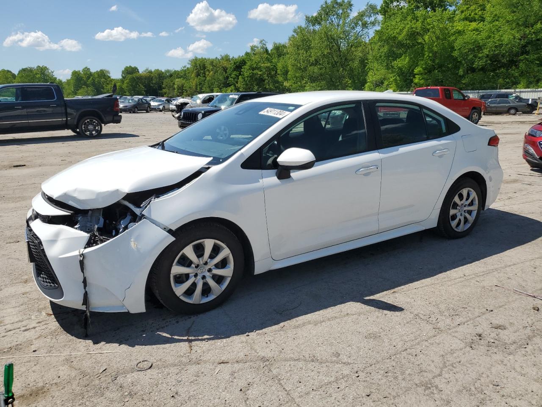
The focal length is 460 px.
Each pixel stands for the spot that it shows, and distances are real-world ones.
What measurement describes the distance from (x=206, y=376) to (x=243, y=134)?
2.08 metres

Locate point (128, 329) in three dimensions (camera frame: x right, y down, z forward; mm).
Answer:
(-1056, 933, 3395)

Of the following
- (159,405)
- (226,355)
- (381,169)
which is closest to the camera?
(159,405)

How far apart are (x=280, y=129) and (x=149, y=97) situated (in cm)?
5515

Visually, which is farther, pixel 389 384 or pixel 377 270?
pixel 377 270

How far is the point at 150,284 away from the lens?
3.35 m

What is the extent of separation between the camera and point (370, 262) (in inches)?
182

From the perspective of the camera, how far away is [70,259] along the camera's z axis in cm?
314

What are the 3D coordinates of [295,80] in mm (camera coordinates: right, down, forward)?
(3568, -18027, 66938)

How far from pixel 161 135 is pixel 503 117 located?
72.4 feet

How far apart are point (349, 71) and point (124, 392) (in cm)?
6318

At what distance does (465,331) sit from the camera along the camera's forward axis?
3.29 m

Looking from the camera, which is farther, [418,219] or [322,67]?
[322,67]

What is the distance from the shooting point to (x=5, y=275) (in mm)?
4352

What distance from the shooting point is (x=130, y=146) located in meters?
13.9

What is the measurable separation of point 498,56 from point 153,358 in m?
53.1

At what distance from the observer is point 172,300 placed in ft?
11.1

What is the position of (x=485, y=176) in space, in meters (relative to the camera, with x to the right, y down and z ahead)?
(2.42, -0.31, 5.15)

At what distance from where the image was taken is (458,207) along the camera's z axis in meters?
5.07

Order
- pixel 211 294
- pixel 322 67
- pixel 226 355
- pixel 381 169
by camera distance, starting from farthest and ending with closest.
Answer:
1. pixel 322 67
2. pixel 381 169
3. pixel 211 294
4. pixel 226 355

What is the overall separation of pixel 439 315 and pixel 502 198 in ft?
14.5

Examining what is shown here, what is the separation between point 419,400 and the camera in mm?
2576

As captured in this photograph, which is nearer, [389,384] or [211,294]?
[389,384]
